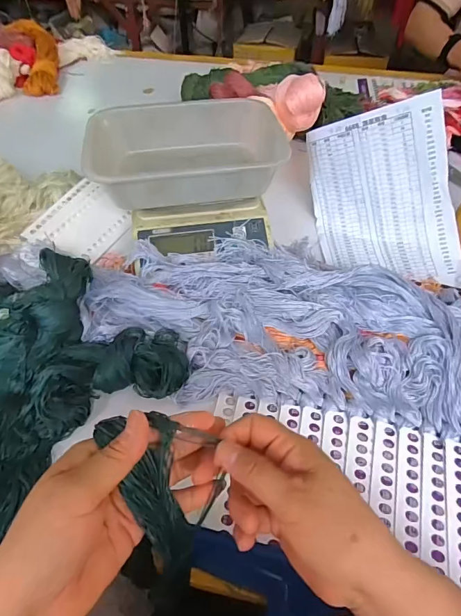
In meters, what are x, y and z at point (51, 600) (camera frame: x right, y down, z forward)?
(-0.095, 0.155, 0.209)

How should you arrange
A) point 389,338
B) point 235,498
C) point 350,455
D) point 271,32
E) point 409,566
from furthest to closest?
1. point 271,32
2. point 389,338
3. point 350,455
4. point 235,498
5. point 409,566

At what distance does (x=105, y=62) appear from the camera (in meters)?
1.111

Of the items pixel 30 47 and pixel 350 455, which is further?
pixel 30 47

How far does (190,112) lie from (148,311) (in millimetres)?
359

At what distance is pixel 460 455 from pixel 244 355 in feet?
0.828

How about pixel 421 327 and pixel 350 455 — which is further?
pixel 421 327

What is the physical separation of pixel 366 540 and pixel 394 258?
0.474 meters

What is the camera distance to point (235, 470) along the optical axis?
0.262 m

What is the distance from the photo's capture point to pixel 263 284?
50.9 cm

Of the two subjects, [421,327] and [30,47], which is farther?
[30,47]

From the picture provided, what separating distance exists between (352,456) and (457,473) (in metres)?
0.107

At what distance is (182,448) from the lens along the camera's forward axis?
289 millimetres

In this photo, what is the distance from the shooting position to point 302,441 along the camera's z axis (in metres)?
0.270

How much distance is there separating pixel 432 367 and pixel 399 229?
262 mm

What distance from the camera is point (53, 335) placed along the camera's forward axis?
44.7 centimetres

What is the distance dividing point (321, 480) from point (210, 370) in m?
0.225

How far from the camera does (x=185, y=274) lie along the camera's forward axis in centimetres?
52.8

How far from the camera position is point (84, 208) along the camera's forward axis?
64.0 cm

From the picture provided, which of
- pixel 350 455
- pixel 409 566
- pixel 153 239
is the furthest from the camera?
pixel 153 239

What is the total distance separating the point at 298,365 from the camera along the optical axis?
0.458m

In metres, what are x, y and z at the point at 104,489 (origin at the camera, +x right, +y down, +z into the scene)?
(-0.072, 0.104, 0.226)

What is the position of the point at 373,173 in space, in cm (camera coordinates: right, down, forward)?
(21.7, -20.4, 59.9)
